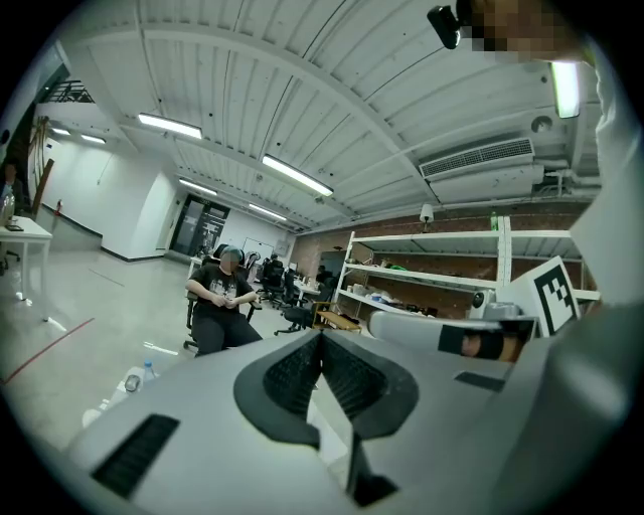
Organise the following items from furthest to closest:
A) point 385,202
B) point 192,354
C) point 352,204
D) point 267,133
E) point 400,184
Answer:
point 352,204
point 385,202
point 400,184
point 267,133
point 192,354

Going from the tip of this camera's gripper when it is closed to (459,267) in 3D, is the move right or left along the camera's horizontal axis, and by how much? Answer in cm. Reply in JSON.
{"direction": "right", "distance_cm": 170.2}

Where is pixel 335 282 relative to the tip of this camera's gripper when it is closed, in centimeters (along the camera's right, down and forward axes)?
(24.3, 36.3, 235.3)

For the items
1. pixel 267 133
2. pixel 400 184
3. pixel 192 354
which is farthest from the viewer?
pixel 400 184

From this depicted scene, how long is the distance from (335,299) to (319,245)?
2.56 meters

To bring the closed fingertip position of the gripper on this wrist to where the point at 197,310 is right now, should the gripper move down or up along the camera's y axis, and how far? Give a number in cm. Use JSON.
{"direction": "down", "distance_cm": 37.9}

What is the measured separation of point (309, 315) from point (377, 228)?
6.774ft

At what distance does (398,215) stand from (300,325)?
2.54 m

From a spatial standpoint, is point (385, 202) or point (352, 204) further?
point (352, 204)

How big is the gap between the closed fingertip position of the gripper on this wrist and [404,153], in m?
1.92

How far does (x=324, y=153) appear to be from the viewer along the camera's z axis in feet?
6.59

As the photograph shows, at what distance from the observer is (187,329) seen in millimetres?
1430

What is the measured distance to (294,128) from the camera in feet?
5.40

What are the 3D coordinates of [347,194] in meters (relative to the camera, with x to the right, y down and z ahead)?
(0.568, -1.295, 3.002)

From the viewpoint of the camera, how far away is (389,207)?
117.42 inches

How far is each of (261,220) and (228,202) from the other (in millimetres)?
1254

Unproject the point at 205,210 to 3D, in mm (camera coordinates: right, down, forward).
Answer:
(-3927, -1587, 4391)

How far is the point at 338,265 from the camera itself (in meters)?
2.91

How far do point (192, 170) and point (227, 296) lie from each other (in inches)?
170.84

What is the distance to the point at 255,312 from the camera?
2.95 m

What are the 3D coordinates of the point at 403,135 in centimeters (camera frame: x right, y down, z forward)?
(93.5, -137.9, 132.3)

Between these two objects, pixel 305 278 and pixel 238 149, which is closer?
pixel 238 149

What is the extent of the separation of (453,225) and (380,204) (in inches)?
62.29

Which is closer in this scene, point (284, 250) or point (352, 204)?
point (352, 204)

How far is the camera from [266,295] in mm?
4316

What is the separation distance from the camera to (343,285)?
2.47 metres

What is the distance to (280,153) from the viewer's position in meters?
2.21
